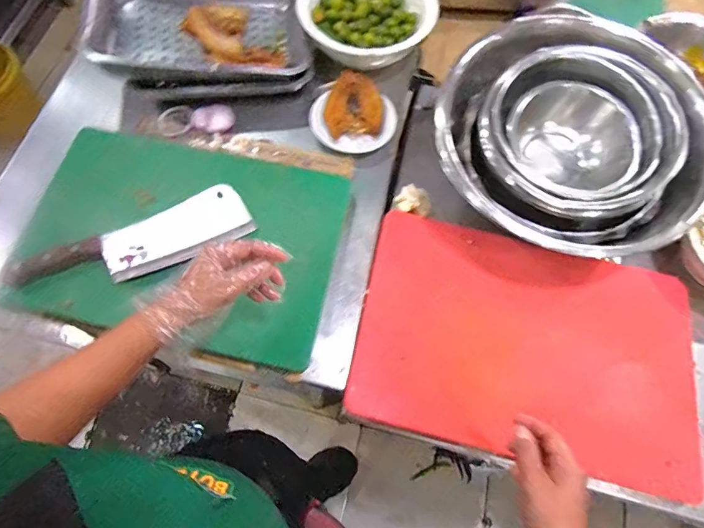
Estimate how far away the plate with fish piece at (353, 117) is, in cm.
72.5
